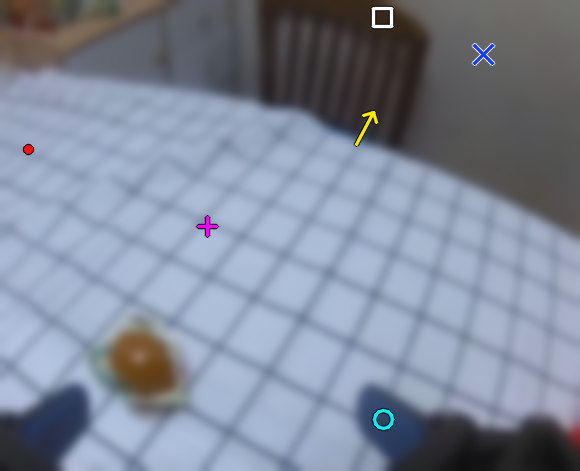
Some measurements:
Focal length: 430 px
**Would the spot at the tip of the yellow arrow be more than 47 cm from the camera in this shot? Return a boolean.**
true

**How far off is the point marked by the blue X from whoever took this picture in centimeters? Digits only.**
87.0

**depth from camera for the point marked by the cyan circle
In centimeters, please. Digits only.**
11.0

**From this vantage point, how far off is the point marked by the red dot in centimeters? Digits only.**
41.5

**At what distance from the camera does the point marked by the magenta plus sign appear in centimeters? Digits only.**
34.4

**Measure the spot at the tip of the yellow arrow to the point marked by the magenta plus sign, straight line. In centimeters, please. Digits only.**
78.1

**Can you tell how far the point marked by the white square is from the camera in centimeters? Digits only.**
83.9

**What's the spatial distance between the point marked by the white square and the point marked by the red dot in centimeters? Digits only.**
75.7

